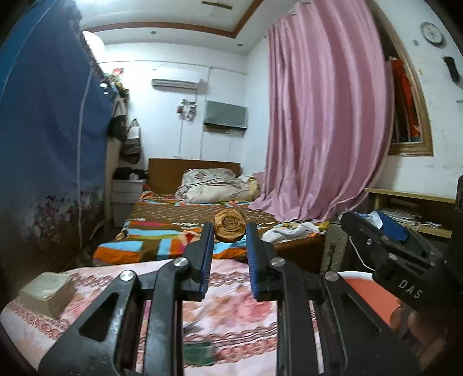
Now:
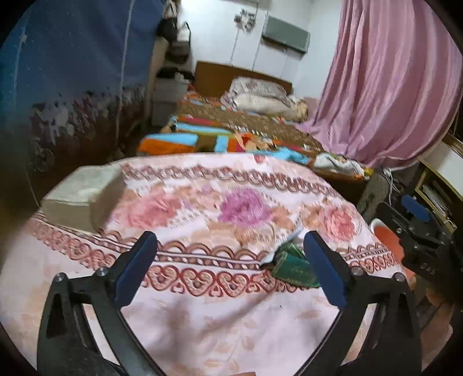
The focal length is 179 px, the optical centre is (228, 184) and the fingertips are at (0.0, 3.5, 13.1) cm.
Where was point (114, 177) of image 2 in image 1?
[65, 283]
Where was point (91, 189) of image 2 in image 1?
[49, 290]
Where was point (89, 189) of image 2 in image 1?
[48, 290]
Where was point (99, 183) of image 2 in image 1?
[55, 286]
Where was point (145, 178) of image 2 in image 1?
[90, 285]
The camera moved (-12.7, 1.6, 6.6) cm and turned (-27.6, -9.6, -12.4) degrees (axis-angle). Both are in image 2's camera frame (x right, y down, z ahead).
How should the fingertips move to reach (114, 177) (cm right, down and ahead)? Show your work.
Same point in image 1: (65, 283)
Lens distortion: too large to triangulate
Depth by eye ≈ 22.0 cm
Right of the camera ≈ -16.6 cm
Down from the camera ≈ -1.1 cm
Offset = (right, down, depth) - fingertips = (-16.6, -1.1, 22.0) - (0.0, 3.5, 13.1) = (-16.6, -4.6, 8.9) cm
Would the fingertips close on that exact spot? no
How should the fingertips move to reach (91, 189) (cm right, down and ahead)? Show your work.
Same point in image 1: (49, 290)
Lens distortion: too large to triangulate
Depth by eye ≈ 16.9 cm
Right of the camera ≈ -16.6 cm
Down from the camera ≈ 0.6 cm
Offset = (right, down, depth) - fingertips = (-16.6, 0.6, 16.9) - (0.0, 3.5, 13.1) = (-16.6, -2.9, 3.8) cm
Would the fingertips close on that exact spot? no
